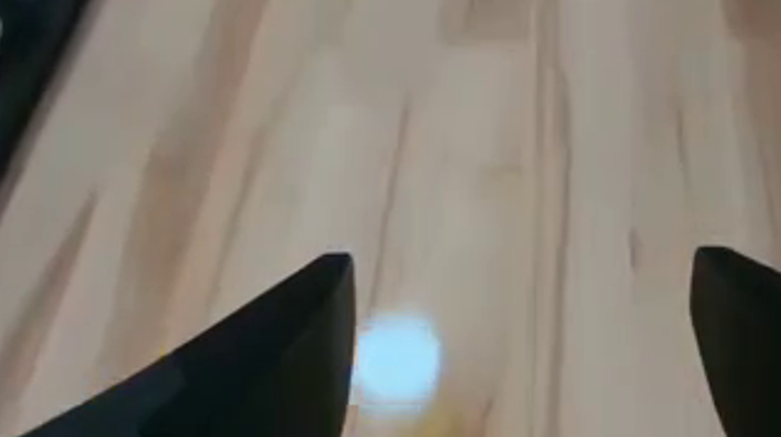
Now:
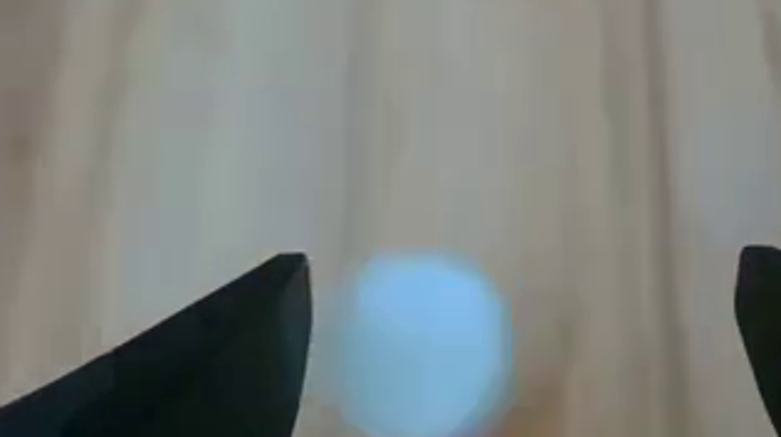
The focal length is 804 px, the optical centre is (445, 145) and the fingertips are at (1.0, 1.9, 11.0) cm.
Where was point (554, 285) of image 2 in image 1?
[488, 354]
